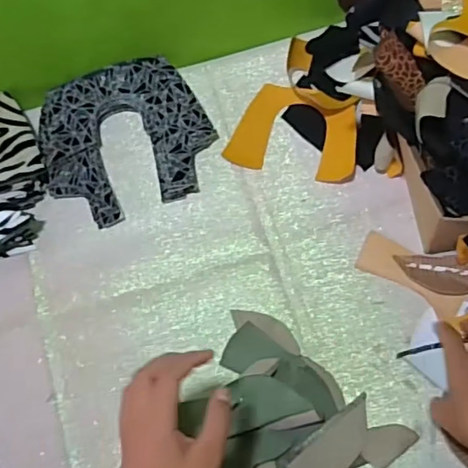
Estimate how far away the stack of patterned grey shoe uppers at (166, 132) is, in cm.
66.6
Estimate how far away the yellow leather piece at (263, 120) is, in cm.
68.2
